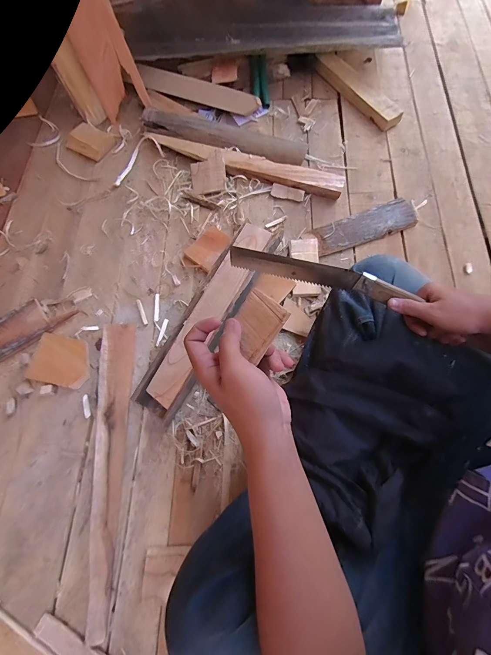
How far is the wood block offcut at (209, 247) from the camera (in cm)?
68.2
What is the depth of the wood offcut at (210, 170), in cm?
74.6
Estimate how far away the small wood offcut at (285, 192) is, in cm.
73.5
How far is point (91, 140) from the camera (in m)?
0.813
